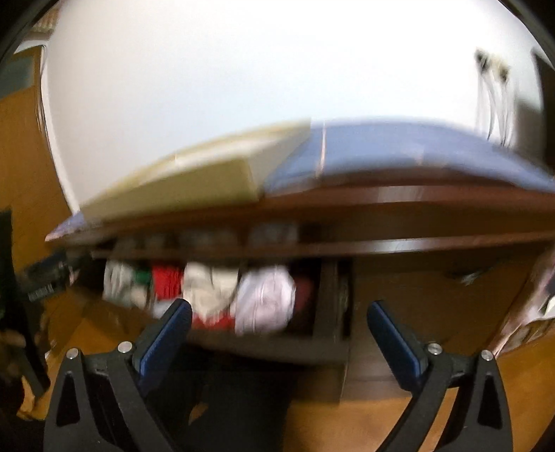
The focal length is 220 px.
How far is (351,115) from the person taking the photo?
600 millimetres

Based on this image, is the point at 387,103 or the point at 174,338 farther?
the point at 387,103

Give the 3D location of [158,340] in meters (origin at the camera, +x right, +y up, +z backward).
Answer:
(-0.048, -0.045, -0.069)

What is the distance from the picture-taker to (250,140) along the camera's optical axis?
0.428 meters

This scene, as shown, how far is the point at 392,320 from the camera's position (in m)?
0.078

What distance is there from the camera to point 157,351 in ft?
0.215

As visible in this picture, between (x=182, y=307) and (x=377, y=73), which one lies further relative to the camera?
(x=377, y=73)

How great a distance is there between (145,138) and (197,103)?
0.256 meters

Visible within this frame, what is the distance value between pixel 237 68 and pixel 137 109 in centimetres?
40.9

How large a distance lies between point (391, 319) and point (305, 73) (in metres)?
0.683

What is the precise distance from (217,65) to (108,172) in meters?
0.663

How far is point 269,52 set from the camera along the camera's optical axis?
19.91 inches

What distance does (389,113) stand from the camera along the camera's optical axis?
57.2 cm

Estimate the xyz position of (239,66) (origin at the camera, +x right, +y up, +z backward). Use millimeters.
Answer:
(-119, 496, -536)

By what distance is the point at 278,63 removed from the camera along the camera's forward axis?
0.527 meters

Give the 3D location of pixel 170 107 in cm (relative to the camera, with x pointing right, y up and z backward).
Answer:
(-37.4, 42.0, -61.6)

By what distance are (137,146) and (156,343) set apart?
2.907ft

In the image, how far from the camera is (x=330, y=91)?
564mm

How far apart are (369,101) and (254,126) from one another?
0.379 meters

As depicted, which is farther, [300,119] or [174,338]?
[300,119]

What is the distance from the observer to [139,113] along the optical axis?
2.034 feet
